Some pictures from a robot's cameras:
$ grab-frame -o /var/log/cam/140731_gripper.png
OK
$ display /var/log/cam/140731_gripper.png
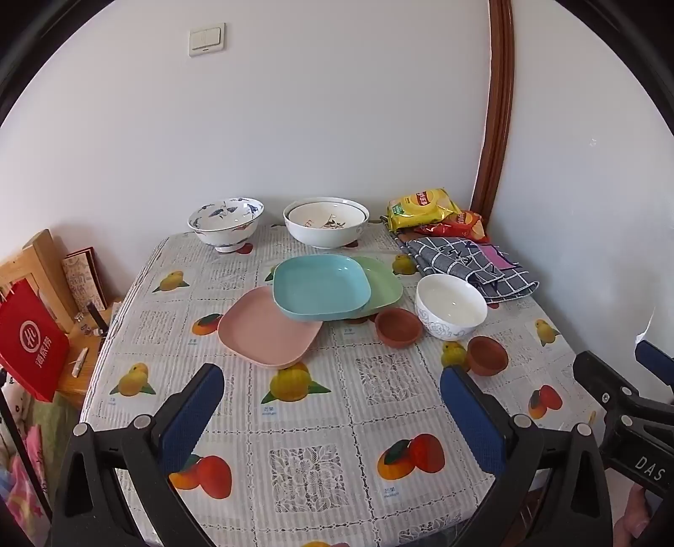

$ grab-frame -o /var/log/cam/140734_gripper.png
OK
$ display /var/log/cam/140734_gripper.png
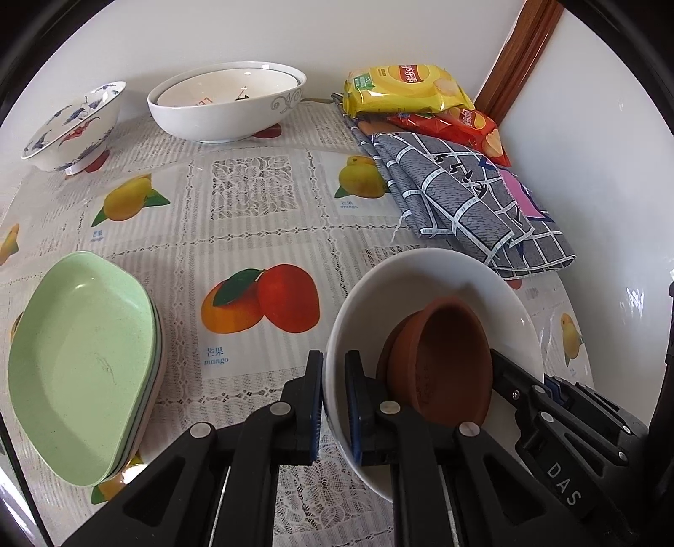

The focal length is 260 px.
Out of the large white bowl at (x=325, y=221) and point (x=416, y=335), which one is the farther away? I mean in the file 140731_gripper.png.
the large white bowl at (x=325, y=221)
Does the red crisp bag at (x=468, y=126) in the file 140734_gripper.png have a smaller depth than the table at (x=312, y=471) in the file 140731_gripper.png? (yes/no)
no
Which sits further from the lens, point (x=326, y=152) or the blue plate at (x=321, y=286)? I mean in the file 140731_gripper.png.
point (x=326, y=152)
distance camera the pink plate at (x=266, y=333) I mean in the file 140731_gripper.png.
0.375 m
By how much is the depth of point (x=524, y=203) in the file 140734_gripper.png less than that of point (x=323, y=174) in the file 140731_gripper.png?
0.362 m
